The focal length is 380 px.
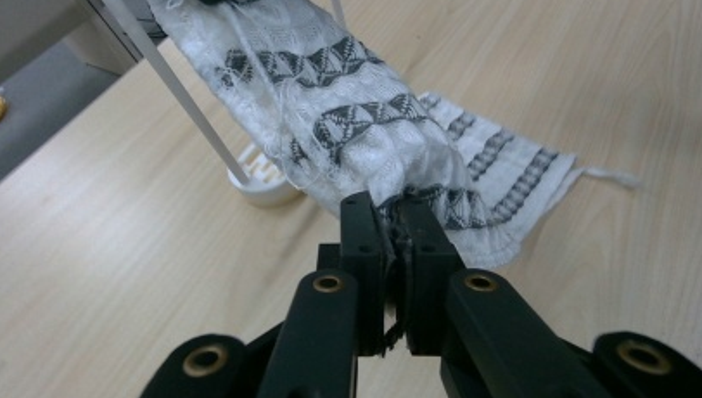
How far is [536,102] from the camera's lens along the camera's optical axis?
303 mm

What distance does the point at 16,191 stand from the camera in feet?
1.28

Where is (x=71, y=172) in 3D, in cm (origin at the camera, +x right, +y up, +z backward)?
(-29.1, 2.8, -38.8)

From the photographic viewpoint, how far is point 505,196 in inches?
10.40

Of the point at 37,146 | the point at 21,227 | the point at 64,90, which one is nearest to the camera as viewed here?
the point at 21,227

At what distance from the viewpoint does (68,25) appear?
4.337 feet

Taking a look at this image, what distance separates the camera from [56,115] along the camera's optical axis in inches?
64.08

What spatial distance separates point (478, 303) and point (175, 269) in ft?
0.92

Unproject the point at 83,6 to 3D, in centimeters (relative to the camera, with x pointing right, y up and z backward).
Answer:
(-96.1, 69.4, -133.4)

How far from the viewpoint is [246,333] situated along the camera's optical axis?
0.826 feet

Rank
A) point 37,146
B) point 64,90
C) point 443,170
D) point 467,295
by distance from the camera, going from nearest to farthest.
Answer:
point 467,295 < point 443,170 < point 37,146 < point 64,90

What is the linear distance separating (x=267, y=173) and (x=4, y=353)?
0.781 ft

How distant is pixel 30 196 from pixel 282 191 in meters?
0.29

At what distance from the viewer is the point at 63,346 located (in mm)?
276

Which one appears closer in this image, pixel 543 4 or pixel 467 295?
pixel 467 295

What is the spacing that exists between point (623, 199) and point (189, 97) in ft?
0.92

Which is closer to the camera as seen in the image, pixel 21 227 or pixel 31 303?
pixel 31 303

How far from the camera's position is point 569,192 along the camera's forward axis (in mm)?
256

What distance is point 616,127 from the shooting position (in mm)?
275

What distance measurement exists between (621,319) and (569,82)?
7.64 inches

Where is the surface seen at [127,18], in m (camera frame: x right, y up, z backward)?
(-0.105, 0.085, -0.174)

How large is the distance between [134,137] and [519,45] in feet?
1.30
